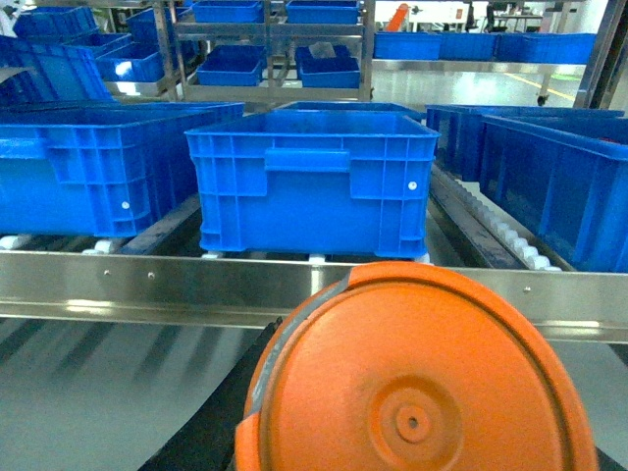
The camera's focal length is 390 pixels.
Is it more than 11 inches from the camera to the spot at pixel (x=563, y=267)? Yes
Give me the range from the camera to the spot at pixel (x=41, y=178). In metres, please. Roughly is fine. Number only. 0.54
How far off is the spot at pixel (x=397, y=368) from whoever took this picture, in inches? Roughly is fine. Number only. 3
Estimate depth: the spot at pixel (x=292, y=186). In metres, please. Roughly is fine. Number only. 0.50
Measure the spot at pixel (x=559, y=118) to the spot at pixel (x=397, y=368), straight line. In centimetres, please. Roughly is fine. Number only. 98
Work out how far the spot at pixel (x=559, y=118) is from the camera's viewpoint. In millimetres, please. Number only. 853
